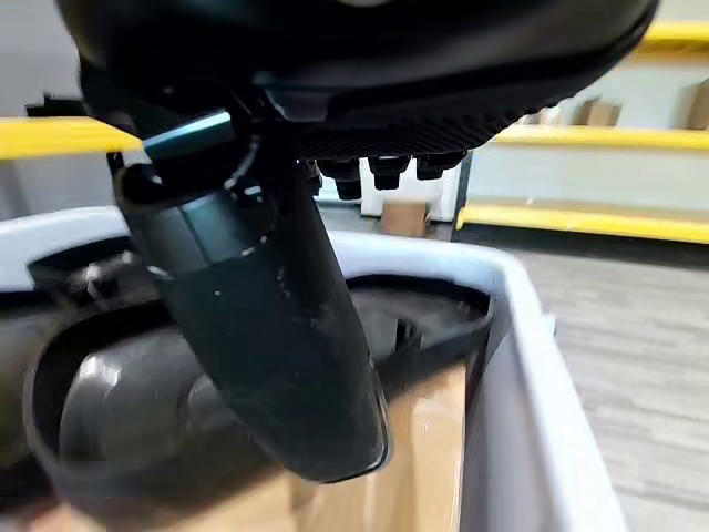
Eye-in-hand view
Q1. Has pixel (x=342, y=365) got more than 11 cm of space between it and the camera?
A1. no

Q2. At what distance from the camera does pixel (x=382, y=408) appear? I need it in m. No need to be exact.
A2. 0.09 m

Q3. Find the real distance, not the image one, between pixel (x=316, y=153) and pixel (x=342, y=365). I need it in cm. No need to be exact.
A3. 5 cm

